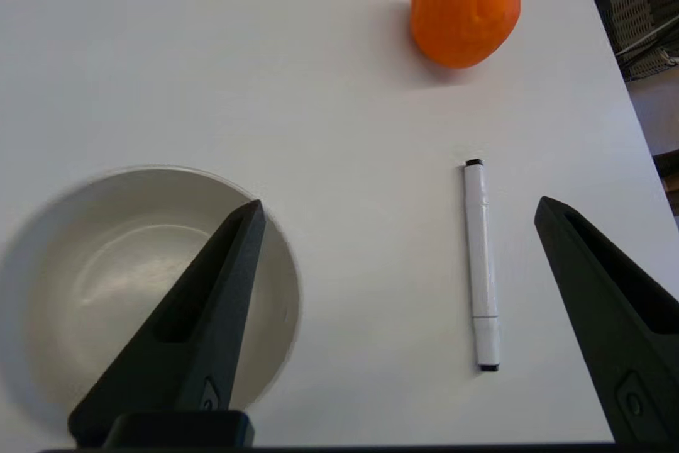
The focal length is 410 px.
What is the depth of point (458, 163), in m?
0.32
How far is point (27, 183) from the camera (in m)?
0.20
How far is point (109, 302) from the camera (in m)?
0.19
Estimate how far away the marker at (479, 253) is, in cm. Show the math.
Actual size: about 15.7 cm
Opposite edges: (471, 159), (489, 371)
Size in the image = sqrt((489 - 471)^2 + (371 - 159)^2) = 213 px
Distance = focal length * actual size / size in the image = 410 * 15.7 / 213 = 30.2 cm
